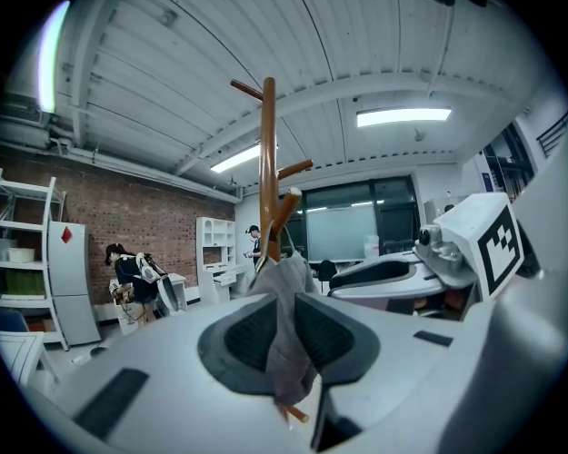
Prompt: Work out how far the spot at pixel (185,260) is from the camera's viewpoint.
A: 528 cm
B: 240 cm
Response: B

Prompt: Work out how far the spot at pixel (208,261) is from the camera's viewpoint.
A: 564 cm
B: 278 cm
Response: B

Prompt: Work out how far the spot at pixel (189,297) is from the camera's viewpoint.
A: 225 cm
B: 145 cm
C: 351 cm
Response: A

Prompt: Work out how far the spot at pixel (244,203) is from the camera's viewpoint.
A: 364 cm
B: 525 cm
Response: A

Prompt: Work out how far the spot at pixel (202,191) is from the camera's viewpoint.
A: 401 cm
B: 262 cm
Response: B

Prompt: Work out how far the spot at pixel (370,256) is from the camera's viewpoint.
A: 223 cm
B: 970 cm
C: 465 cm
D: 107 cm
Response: A

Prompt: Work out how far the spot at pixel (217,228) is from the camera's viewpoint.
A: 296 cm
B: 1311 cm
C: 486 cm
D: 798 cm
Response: A

